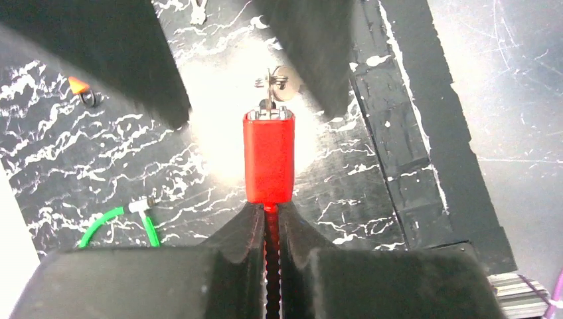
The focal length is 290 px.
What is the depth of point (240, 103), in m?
0.45
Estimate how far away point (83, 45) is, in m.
0.08
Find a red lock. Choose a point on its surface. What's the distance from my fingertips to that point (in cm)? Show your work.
Where the fingertips would meet: pixel (271, 196), depth ≈ 14.9 cm
Red lock: pixel (268, 125), depth ≈ 9.7 cm
Ahead = object depth − fingertip depth = 9.7 − 14.9 = -5.2 cm
Right of the fingertips ≈ 0.0 cm
Down from the fingertips ≈ -3.0 cm
Distance = √(ahead² + right² + down²) = √((-5.2)² + 0.0² + (-3.0)²) = 6.0 cm
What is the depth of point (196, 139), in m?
0.48
